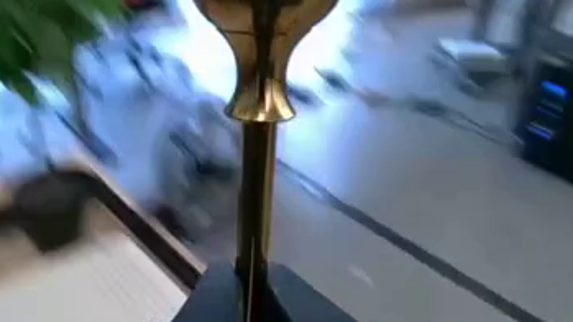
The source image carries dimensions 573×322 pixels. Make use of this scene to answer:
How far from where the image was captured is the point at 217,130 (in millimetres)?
1995

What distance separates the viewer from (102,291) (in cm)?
46.4

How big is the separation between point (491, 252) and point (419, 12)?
3.569 metres

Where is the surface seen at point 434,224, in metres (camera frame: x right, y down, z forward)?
(0.613, 0.272, 2.359)

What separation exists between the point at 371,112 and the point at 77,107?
1.707 metres

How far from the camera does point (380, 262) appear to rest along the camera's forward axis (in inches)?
83.03

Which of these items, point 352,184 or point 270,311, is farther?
point 352,184

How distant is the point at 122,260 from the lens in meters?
0.502

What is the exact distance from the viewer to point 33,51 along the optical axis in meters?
0.514

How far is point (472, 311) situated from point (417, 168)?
38.42 inches

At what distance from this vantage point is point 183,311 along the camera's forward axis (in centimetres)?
7.8

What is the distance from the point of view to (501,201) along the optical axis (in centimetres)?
255.5

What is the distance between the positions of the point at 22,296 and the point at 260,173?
0.437 m

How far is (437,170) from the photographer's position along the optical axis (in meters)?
2.767

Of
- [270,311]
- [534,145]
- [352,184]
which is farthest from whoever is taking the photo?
[534,145]

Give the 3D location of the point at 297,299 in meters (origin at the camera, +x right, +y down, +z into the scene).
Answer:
(0.002, 0.022, 0.086)

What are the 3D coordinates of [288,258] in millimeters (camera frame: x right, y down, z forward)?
(1, 381, 2079)

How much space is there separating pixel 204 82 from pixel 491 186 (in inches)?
75.15

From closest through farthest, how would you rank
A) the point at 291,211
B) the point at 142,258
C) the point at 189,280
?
the point at 142,258
the point at 189,280
the point at 291,211

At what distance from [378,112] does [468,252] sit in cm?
127.7

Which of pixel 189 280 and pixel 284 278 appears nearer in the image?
pixel 284 278

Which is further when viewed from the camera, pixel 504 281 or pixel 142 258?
pixel 504 281

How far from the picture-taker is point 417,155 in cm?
288.9
